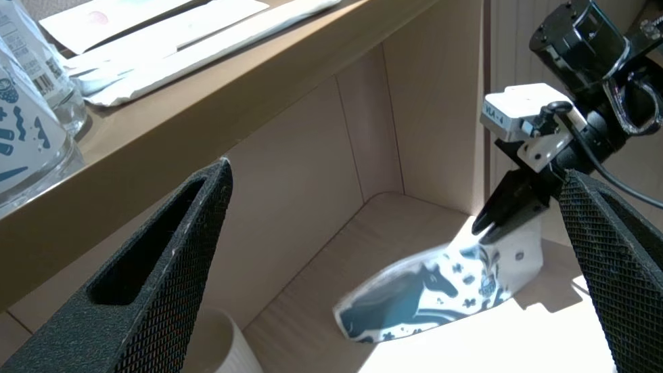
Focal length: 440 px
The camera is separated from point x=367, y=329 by 0.47 metres.
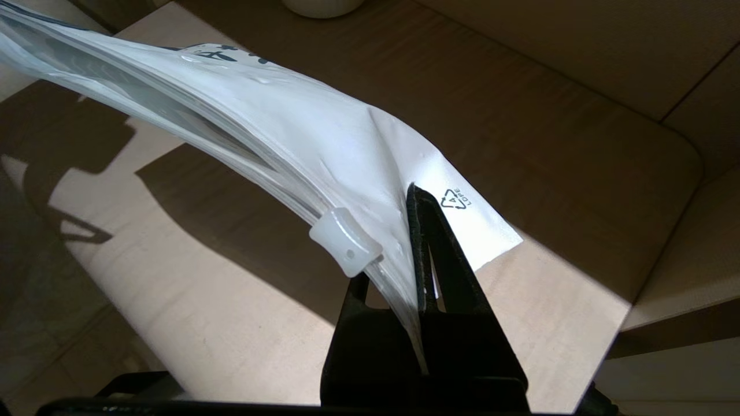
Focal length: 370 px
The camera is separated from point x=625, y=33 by 0.26 metres.
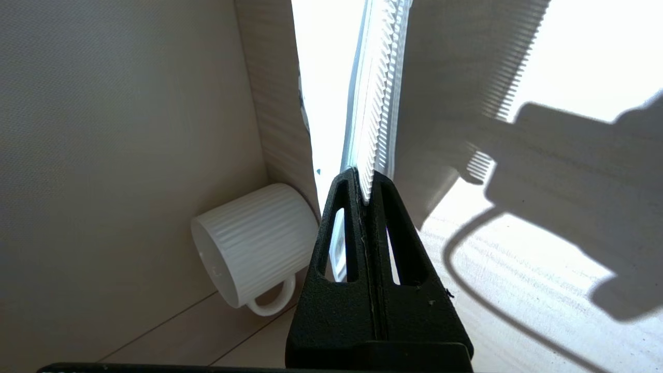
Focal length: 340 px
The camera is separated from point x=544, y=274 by 0.18 metres.
